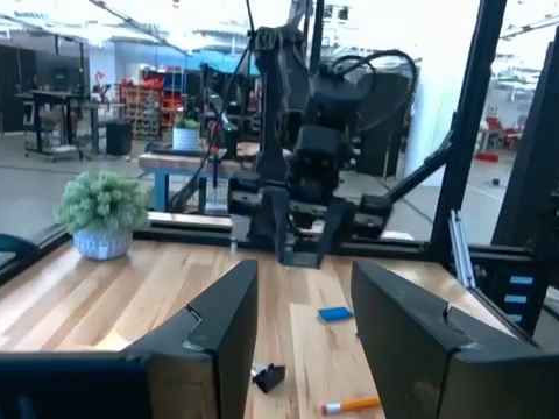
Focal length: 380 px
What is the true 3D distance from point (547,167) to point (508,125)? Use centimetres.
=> about 218.0 centimetres
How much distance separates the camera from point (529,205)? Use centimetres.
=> about 263.3 centimetres
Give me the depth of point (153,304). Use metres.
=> about 0.520 metres
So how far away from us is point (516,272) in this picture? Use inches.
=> about 30.1 inches
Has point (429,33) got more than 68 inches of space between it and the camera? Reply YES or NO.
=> YES
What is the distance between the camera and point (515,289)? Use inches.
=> about 30.4 inches
